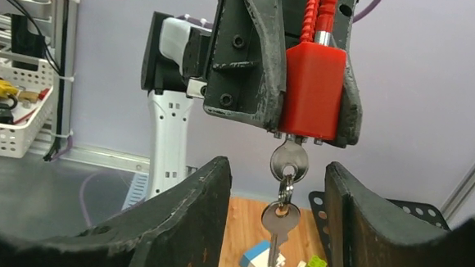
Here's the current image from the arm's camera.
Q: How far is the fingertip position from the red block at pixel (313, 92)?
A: 47 mm
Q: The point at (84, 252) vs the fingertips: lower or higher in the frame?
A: lower
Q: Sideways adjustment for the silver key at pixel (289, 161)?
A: right by 6 mm
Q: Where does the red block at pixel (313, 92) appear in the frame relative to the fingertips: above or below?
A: above
